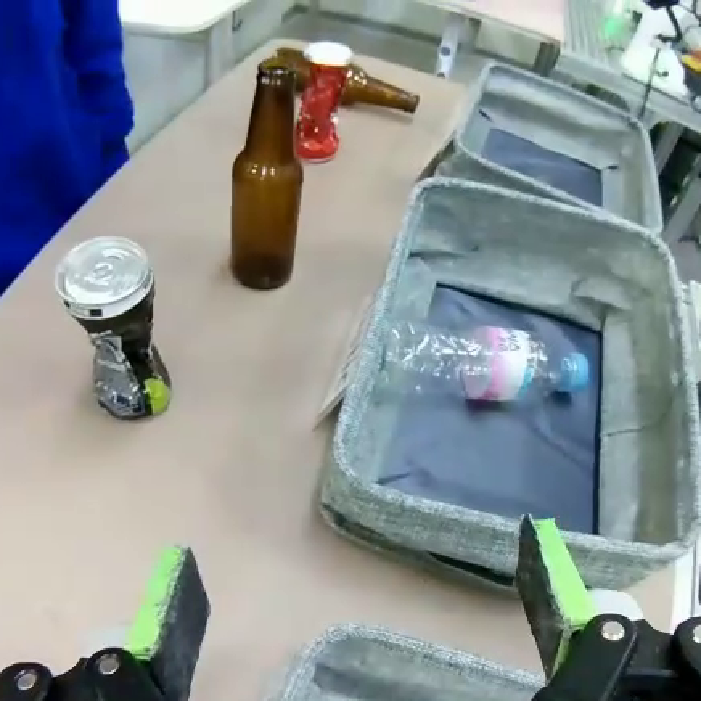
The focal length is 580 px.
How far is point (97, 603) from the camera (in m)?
0.322
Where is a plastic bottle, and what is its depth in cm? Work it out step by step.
Location: (492, 362)
Opposite edges: (484, 401), (488, 327)
Size in the image = sqrt((488 - 484)**2 + (401 - 327)**2) = 74 px
Actual size ~ 5.4 cm
Distance = focal length * actual size / size in the image = 580 * 5.4 / 74 = 42.3 cm
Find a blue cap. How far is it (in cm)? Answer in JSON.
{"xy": [576, 370], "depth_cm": 42.6}
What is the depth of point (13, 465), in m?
0.362
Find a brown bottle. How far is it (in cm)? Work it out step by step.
Location: (267, 169)
Opposite edges: (232, 176), (303, 176)
Size in the image = 303 - 232 = 71 px
Actual size ~ 5.1 cm
Distance = focal length * actual size / size in the image = 580 * 5.1 / 71 = 41.7 cm
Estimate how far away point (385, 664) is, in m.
0.276
